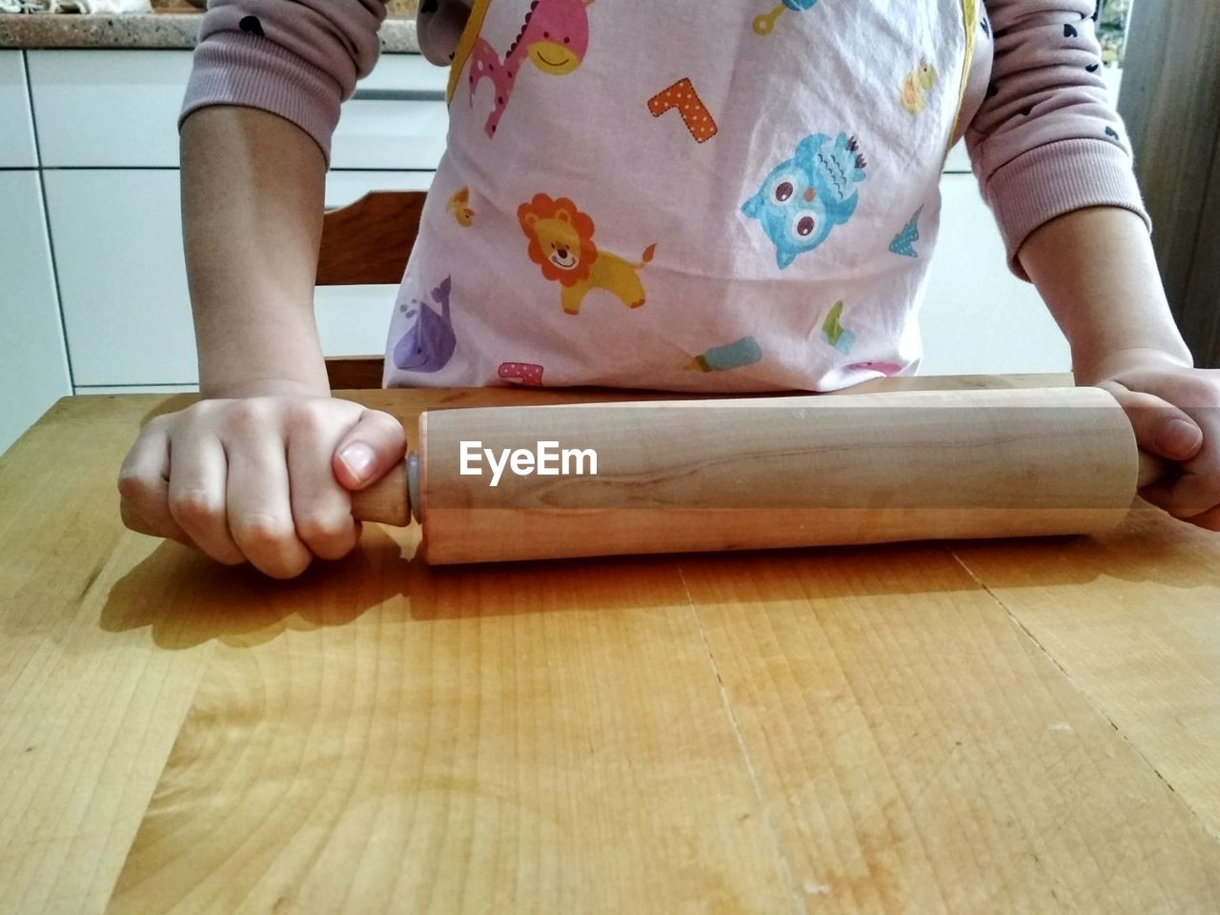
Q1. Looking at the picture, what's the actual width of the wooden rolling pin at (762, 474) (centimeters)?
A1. 4.9 centimeters.

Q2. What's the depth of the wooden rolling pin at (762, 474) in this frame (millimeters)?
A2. 441 millimeters.

